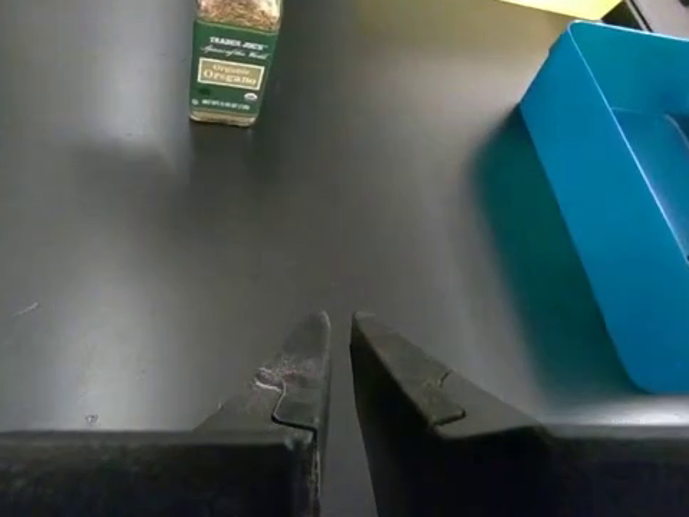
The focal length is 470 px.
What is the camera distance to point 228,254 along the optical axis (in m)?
0.250

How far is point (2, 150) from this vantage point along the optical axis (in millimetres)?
235

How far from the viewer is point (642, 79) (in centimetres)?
39.8

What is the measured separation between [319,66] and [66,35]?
16.8 centimetres

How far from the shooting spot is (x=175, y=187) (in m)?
0.258

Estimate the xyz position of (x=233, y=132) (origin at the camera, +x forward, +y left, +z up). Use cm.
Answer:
(28.8, 7.0, 7.8)

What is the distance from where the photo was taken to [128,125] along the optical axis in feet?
0.874

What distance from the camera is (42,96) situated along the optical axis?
25.7cm

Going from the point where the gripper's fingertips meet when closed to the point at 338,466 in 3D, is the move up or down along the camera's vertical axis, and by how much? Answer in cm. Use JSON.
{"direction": "down", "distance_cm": 7.9}

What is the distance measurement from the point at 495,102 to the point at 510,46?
8.1 centimetres

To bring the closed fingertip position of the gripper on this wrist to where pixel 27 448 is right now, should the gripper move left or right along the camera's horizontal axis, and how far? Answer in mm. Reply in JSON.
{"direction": "left", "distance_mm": 25}

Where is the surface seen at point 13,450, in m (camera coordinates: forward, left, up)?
(0.033, 0.025, -0.015)

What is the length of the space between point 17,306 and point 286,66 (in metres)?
0.229

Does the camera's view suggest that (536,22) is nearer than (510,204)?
No

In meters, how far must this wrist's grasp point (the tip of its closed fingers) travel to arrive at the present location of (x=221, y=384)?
0.131

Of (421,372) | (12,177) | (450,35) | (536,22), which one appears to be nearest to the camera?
(421,372)

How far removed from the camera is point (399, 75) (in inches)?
14.25

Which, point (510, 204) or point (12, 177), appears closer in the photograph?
point (12, 177)

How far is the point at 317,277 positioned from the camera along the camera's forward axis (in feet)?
0.855

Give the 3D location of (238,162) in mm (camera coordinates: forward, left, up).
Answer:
(279, 64, 57)

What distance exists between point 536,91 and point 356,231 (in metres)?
0.194

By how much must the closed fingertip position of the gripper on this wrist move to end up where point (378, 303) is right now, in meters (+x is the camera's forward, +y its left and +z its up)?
(0.156, -0.017, -0.007)

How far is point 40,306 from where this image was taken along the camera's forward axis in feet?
0.681

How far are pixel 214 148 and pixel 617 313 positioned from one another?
0.265 m

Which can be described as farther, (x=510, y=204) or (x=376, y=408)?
(x=510, y=204)

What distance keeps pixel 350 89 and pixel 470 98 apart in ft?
0.328

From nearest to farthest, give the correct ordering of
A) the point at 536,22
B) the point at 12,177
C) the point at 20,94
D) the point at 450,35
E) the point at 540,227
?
the point at 12,177
the point at 20,94
the point at 540,227
the point at 450,35
the point at 536,22
